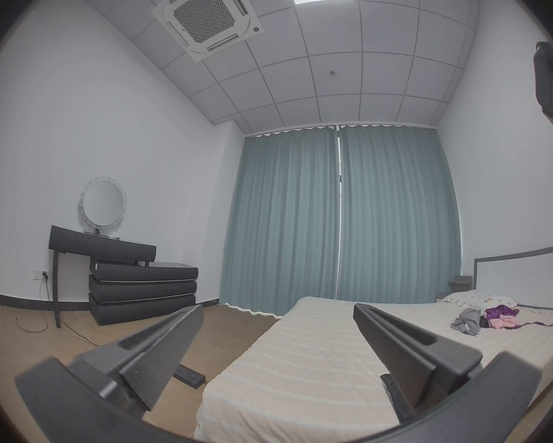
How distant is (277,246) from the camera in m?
2.169

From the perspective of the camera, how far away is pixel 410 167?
1.814 metres

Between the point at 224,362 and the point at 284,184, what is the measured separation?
2177 mm

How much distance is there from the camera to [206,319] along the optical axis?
5.196ft

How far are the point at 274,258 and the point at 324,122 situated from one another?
225.8 centimetres

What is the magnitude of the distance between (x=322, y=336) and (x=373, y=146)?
2487 millimetres

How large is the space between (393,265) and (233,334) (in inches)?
75.62

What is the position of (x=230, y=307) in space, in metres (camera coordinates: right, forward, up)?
(-0.677, 2.165, -1.254)

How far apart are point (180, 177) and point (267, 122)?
164.4 centimetres

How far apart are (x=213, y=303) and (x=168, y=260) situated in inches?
34.98

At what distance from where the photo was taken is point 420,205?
166.9cm

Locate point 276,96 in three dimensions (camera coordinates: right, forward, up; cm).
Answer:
(-1.1, 198.0, 175.9)

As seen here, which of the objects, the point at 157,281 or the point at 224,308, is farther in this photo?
the point at 224,308

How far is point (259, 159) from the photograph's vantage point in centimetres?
263.9

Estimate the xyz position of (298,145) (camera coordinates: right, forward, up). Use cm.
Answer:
(34.2, 246.5, 121.2)

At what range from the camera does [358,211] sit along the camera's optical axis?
6.313ft

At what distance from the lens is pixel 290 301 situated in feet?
6.329

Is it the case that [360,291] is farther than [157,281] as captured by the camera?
Yes

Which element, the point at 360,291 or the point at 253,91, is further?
the point at 253,91

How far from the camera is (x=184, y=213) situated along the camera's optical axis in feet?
7.091

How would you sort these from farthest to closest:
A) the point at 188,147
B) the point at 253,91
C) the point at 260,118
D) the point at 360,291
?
the point at 260,118 > the point at 188,147 > the point at 253,91 > the point at 360,291

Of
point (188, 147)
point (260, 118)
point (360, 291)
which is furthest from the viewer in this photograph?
point (260, 118)

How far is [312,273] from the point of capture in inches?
75.96
